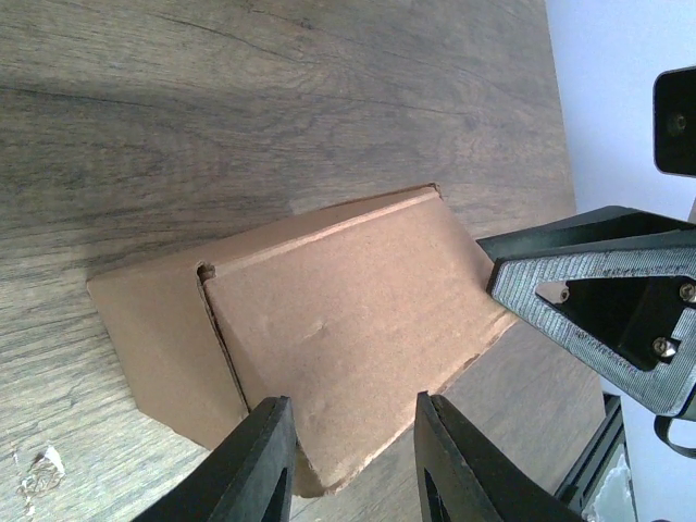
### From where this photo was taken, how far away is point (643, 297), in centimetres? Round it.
Around 15 centimeters.

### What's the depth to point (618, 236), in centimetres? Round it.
Around 18 centimeters.

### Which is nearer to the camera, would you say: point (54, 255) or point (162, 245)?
Point (54, 255).

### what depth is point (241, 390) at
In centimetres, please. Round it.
Around 10 centimeters.

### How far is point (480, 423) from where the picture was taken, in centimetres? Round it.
Around 37 centimeters.

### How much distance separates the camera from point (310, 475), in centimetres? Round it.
Around 10 centimeters.

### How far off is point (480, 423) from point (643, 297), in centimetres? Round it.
Around 25 centimeters.

